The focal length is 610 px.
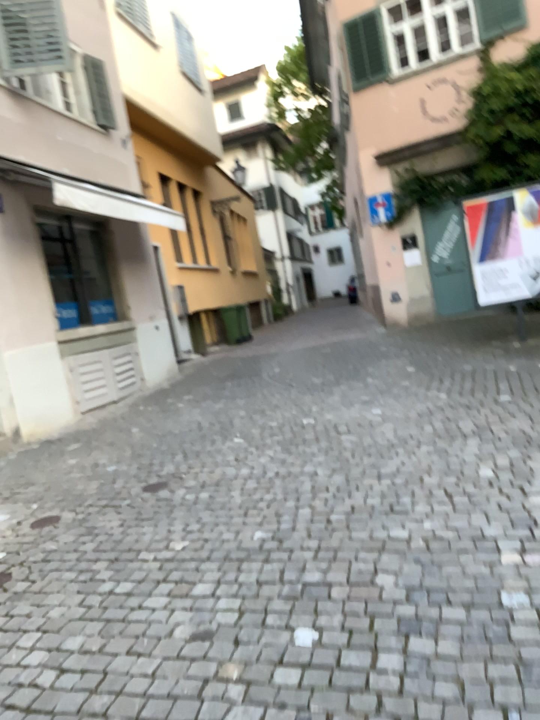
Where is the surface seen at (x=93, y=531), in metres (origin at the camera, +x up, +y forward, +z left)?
(-1.08, 3.64, 1.06)

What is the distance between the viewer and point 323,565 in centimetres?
283

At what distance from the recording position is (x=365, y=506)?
136 inches

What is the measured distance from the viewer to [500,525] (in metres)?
3.00

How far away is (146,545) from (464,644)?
5.90 ft

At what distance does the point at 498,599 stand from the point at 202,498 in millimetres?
2045

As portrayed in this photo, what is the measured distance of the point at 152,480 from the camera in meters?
4.45

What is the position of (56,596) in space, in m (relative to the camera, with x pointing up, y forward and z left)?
(-1.17, 2.90, 1.01)

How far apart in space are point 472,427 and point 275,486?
1.62 metres

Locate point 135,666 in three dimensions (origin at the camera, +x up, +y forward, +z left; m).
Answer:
(-1.17, 2.25, 0.50)

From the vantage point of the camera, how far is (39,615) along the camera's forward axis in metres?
2.73

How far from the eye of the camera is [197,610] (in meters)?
2.58

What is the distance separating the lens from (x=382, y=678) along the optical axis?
202cm

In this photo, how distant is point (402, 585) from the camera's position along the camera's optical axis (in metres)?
2.57

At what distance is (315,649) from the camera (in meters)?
2.21
